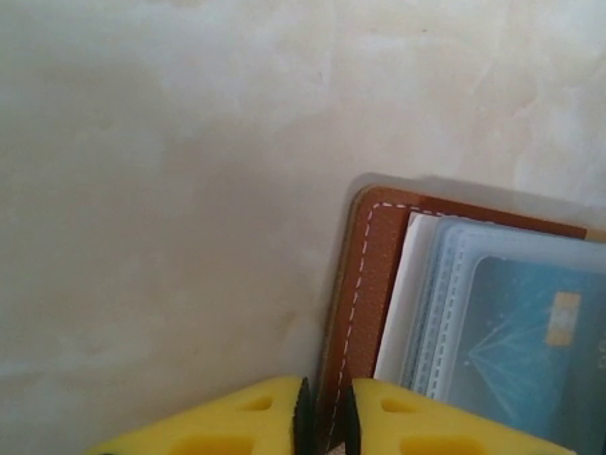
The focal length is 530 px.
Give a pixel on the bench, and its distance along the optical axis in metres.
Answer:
[107,153], 0.074 metres

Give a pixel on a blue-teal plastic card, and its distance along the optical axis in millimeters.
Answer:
(534, 347), 102 millimeters

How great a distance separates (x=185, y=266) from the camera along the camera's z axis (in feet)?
0.268

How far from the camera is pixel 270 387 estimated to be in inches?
3.35

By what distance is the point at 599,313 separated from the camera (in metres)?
0.108

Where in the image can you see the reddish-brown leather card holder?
[367, 288]

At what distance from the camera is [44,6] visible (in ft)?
0.221

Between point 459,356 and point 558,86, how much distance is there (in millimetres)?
61

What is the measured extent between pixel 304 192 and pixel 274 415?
3.5 cm

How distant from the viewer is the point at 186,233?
0.081 meters

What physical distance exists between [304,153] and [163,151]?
0.023 m

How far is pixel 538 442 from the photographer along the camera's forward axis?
0.220ft

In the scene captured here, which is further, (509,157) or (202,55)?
(509,157)

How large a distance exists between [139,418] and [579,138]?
105 millimetres

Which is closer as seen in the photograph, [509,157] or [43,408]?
[43,408]

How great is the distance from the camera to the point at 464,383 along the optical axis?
0.097 meters

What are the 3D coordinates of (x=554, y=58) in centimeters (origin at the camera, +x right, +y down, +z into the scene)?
(5.3, -3.6, 10.7)

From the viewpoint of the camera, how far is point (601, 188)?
12.1cm

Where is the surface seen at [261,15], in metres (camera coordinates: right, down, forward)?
(-0.006, -0.032, 0.080)
